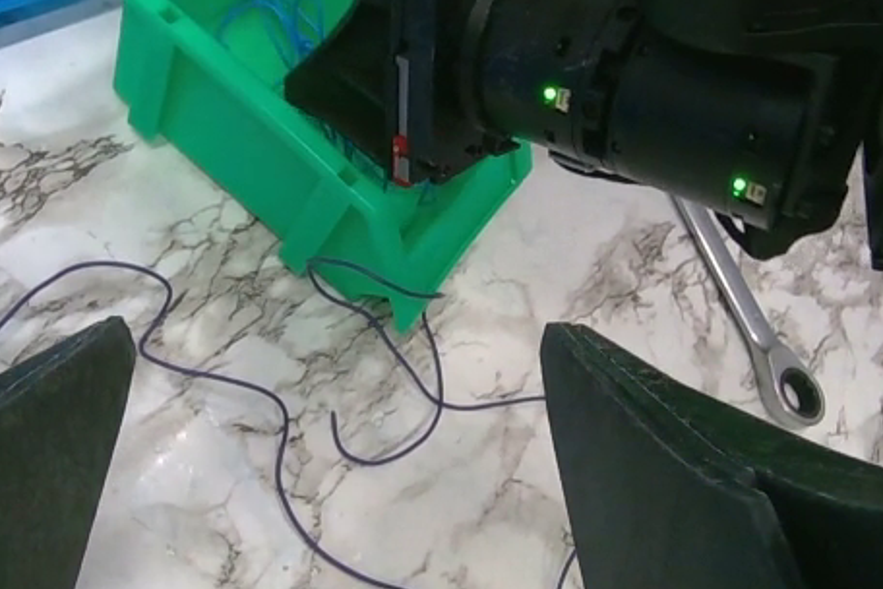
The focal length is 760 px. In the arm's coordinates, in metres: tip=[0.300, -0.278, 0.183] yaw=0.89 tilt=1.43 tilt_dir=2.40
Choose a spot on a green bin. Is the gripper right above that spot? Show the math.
Green bin: at (198, 90)
Spot straight below the gripper: (192, 511)
Error right in the picture ≈ -0.027 m
Error up in the picture ≈ 0.146 m
Picture right, in the arm's axes = (cos(yaw), sin(yaw)) = (cos(0.89), sin(0.89)) = (0.629, 0.777)
Picture up, in the arm's axes = (-sin(yaw), cos(yaw)) = (-0.777, 0.629)
Move = error right · picture right + error up · picture up = -0.027 · (0.629, 0.777) + 0.146 · (-0.777, 0.629) = (-0.130, 0.071) m
Target = tip + move = (0.300, -0.278) + (-0.130, 0.071) = (0.170, -0.207) m
Length of the move = √((-0.130)² + 0.071²) = 0.148 m
Lined up (within 0.02 m)? 0.148 ≥ 0.02, so no
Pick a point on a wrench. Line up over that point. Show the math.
Wrench: at (791, 396)
Spot straight below the gripper: (192, 511)
Error right in the picture ≈ 0.322 m
Error up in the picture ≈ 0.086 m
Picture right, in the arm's axes = (cos(yaw), sin(yaw)) = (cos(0.89), sin(0.89)) = (0.629, 0.777)
Picture up, in the arm's axes = (-sin(yaw), cos(yaw)) = (-0.777, 0.629)
Move = error right · picture right + error up · picture up = 0.322 · (0.629, 0.777) + 0.086 · (-0.777, 0.629) = (0.136, 0.304) m
Target = tip + move = (0.300, -0.278) + (0.136, 0.304) = (0.436, 0.026) m
Length of the move = √(0.136² + 0.304²) = 0.333 m
Lined up before moving (within 0.02 m)? 0.333 ≥ 0.02, so no
